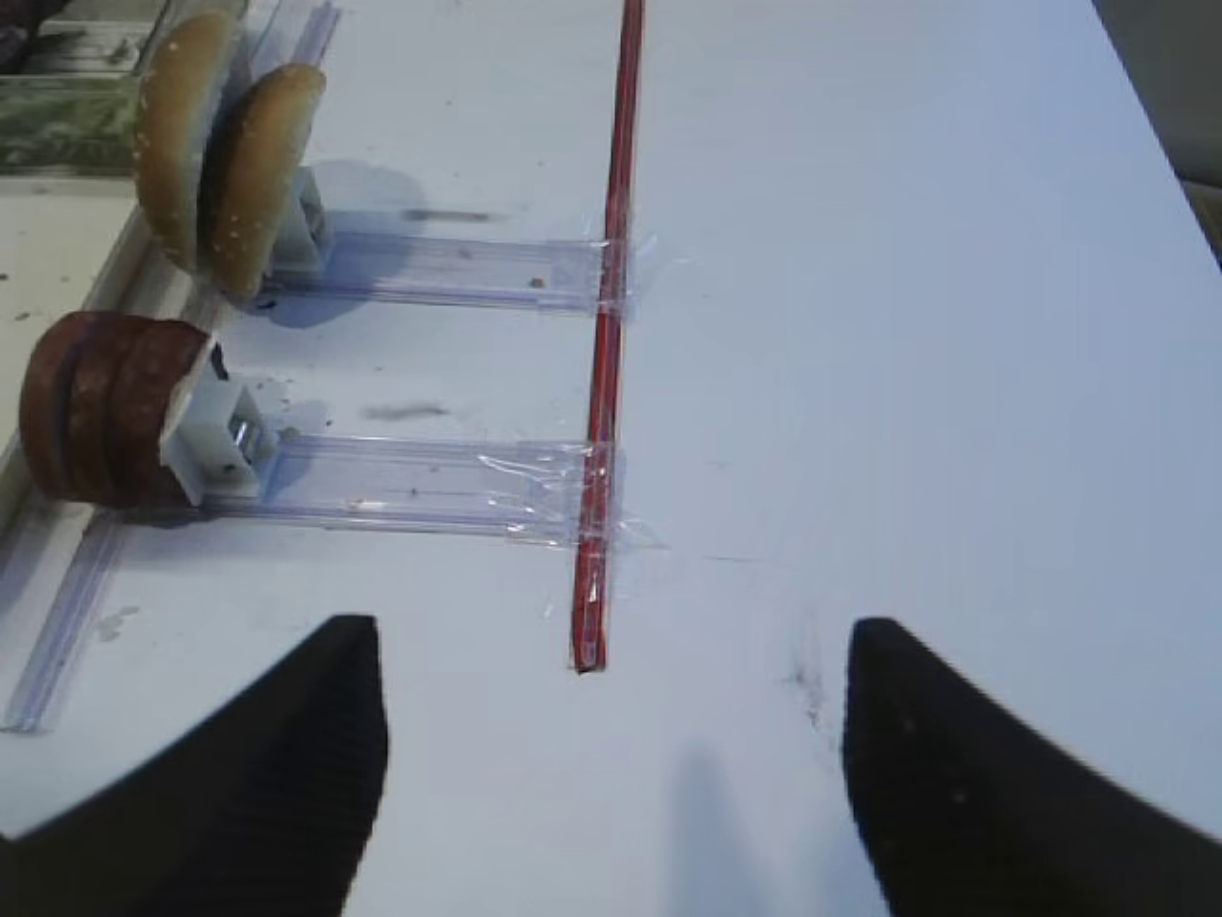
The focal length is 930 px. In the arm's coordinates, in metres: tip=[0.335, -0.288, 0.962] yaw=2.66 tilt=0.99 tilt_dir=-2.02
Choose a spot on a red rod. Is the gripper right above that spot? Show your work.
Red rod: at (611, 325)
Going straight down, the gripper lands at: (638, 904)
Gap right in the picture ≈ -0.010 m
Gap up in the picture ≈ 0.215 m
Picture right, in the arm's axes = (cos(yaw), sin(yaw)) = (cos(2.66), sin(2.66)) = (-0.886, 0.463)
Picture up, in the arm's axes = (-sin(yaw), cos(yaw)) = (-0.463, -0.886)
Move = gap right × picture right + gap up × picture up = -0.010 × (-0.886, 0.463) + 0.215 × (-0.463, -0.886) = (-0.091, -0.195) m
Goal = tip + move = (0.335, -0.288) + (-0.091, -0.195) = (0.244, -0.483) m
Length of the move = √((-0.091)² + (-0.195)²) = 0.215 m
Lined up (within 0.02 m)? 0.215 ≥ 0.02, so no
